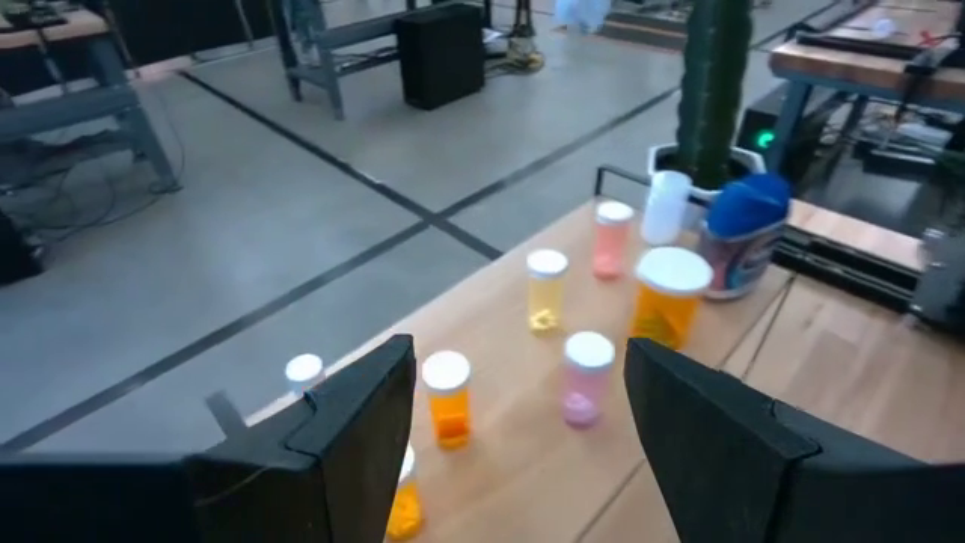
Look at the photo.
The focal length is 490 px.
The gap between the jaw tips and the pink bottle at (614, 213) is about 0.296 metres.
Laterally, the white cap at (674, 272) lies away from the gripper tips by 0.112 metres to the right.
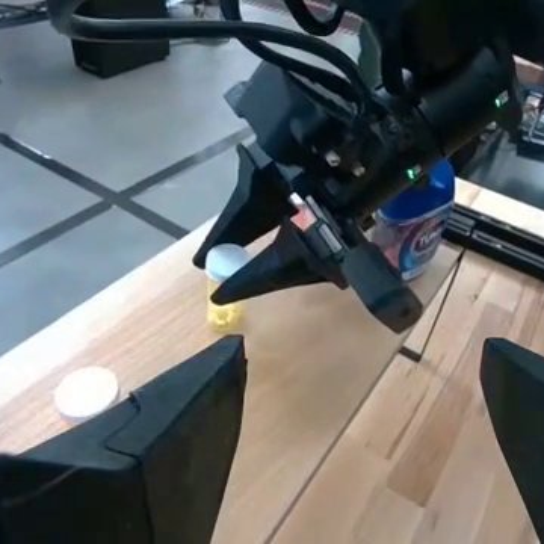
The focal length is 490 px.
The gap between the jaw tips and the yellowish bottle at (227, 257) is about 0.206 metres.
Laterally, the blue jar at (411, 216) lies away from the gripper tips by 0.047 metres to the right.
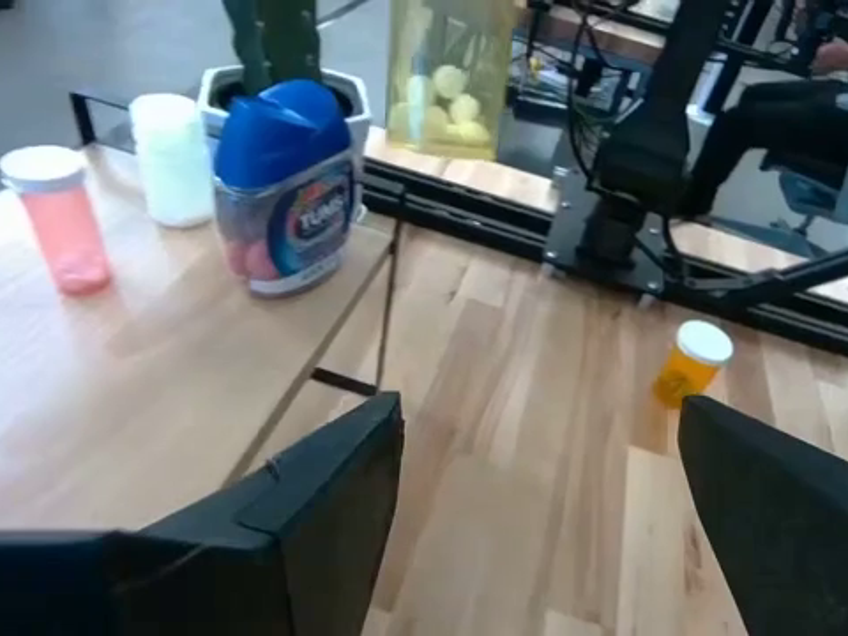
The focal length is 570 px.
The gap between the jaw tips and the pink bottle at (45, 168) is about 0.243 metres.
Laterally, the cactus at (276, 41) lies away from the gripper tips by 0.180 metres to the left.
